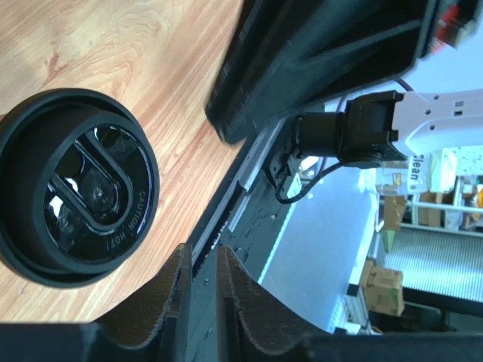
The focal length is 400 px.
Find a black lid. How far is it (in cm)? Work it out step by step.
Position in the image: (69, 176)
Edge pixels: (67, 89), (67, 286)
Apparent span = 286 − 89 = 197 px
Physical span ≈ 8.4 cm
Distance from the camera = focal length × physical span / apparent span = 400 × 8.4 / 197 = 17.1 cm
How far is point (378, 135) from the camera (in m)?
0.46
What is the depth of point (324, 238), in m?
0.72
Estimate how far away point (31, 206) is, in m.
0.14
